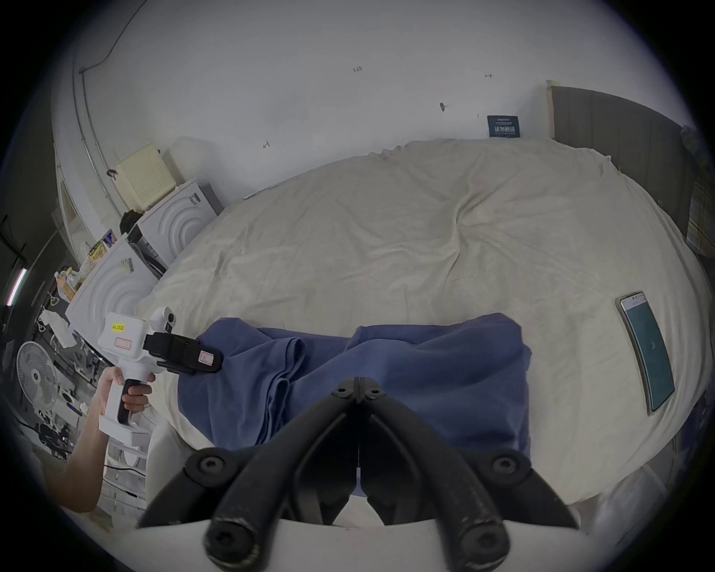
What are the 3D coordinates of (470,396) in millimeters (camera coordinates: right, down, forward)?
(89, 87, 137)

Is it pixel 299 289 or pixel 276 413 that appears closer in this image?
pixel 276 413

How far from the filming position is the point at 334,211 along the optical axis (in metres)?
0.488

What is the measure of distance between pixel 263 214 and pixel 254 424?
691mm

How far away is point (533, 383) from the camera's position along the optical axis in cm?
14.0

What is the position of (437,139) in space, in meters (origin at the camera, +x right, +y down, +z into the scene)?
(0.367, -0.678, 0.782)

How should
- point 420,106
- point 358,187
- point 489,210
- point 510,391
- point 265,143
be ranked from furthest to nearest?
point 265,143
point 420,106
point 358,187
point 489,210
point 510,391

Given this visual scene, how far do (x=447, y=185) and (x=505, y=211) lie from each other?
6.34 inches

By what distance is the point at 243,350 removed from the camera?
10.15 inches

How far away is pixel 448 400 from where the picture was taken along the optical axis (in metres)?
0.140

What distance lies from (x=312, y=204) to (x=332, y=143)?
2.108ft

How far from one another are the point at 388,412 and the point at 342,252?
313 millimetres

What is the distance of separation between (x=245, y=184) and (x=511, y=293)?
155.0cm

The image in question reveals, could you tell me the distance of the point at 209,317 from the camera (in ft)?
1.202

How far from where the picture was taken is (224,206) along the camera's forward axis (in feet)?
4.498

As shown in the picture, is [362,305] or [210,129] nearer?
[362,305]

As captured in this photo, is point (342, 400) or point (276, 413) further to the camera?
point (276, 413)

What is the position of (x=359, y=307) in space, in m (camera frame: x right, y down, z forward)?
(0.003, 0.027, 0.270)

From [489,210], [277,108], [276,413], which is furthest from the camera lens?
[277,108]

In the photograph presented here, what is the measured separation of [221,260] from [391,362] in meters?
0.574

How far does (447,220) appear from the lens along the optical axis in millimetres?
326

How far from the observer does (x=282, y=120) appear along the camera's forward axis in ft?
2.892

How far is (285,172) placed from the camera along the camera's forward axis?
111.6cm
